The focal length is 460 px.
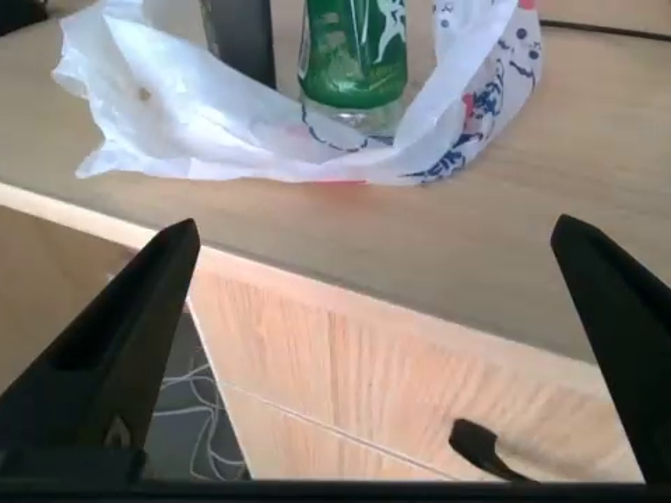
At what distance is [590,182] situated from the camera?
0.812 feet

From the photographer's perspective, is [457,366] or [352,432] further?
[352,432]

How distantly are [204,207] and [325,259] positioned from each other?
0.236 ft

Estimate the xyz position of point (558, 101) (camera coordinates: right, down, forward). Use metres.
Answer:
(0.159, -0.107, 0.318)

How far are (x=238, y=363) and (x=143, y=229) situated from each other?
0.410 feet

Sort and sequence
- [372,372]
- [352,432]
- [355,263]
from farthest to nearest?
[352,432], [372,372], [355,263]

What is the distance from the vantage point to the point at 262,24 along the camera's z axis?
0.281 meters

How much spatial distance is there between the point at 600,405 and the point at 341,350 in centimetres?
12.6

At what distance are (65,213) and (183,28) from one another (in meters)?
0.146

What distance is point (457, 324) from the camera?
187 mm

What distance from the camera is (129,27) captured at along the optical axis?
245 mm

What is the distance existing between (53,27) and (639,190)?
0.501 m

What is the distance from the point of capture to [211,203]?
0.770ft

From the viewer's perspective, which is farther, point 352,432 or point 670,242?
point 352,432

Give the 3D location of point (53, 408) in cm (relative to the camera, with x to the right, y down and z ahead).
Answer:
(-4.1, 2.3, 6.7)

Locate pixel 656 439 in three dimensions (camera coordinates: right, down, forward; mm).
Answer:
(59, 35, 82)

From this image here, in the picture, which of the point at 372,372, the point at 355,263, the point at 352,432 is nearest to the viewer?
the point at 355,263

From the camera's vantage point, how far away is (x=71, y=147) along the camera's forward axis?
27.5 cm

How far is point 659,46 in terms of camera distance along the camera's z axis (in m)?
0.391

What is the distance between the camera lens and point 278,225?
0.223 meters

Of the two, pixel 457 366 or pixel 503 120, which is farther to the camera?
pixel 503 120

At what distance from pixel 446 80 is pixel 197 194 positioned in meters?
0.143

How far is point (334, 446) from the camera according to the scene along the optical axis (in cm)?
34.3
